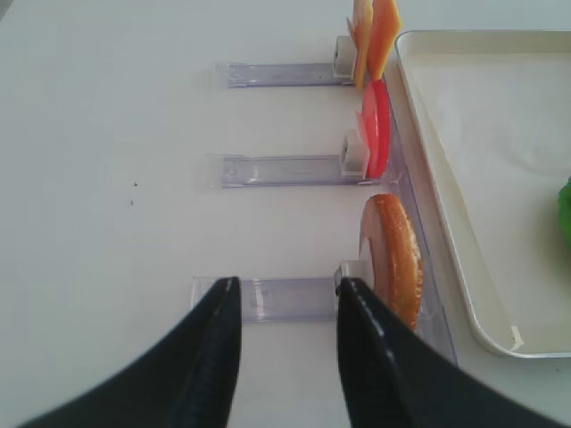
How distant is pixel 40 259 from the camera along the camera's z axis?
1.155ft

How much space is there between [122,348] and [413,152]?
0.988ft

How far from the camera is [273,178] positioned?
401mm

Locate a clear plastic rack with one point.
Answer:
[277, 297]

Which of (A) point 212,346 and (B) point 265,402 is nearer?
(A) point 212,346

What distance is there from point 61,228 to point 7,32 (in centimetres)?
31.3

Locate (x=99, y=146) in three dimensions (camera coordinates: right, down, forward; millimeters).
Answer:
(-180, -47, 422)

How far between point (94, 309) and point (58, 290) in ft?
0.11

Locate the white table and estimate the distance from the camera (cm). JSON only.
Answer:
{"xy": [117, 179], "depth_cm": 39.9}

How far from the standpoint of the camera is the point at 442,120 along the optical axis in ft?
1.47

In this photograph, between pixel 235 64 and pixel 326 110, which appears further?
pixel 235 64

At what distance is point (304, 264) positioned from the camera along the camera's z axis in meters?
0.35

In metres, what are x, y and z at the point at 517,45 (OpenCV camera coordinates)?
(0.266, -0.173, 0.509)

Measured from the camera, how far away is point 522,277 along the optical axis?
346mm

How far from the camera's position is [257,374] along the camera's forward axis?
30.2cm

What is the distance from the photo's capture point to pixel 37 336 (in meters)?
0.32

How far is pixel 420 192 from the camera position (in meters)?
0.39

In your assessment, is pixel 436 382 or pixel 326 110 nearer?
pixel 436 382

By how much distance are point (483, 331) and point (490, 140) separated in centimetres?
20.3
